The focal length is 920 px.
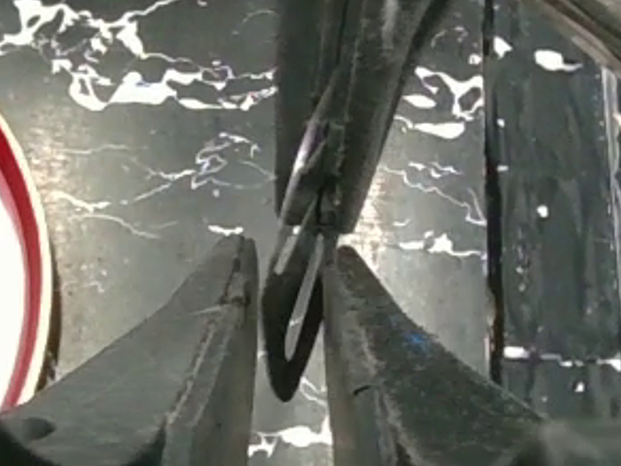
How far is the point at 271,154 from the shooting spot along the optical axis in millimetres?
463

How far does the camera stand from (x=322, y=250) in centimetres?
14.3

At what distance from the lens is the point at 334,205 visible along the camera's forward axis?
143mm

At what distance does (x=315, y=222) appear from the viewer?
0.470 feet

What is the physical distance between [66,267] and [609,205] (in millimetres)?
279

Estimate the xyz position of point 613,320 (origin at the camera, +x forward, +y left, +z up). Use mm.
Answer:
(470, -153, -43)

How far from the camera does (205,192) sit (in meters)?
0.450

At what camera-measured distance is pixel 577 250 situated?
47.8 centimetres

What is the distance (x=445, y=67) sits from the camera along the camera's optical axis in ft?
1.625

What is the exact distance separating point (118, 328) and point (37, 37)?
0.508 ft

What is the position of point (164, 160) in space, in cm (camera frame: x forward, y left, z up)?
(45.1, 7.2, 3.6)

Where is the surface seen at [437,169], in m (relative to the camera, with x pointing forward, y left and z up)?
(0.476, -0.065, 0.034)

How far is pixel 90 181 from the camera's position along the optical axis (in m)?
0.441

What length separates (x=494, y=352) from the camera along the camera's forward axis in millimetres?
456

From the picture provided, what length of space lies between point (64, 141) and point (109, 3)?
8.1cm

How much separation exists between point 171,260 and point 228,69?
10.6cm
